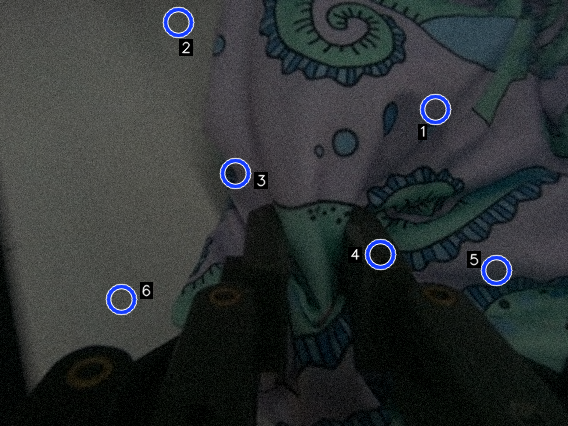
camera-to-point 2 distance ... 18.8 centimeters
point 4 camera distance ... 7.6 centimeters
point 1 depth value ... 10.2 centimeters
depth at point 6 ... 13.7 centimeters
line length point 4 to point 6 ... 10.1 centimeters
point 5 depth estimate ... 9.9 centimeters
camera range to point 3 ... 11.4 centimeters
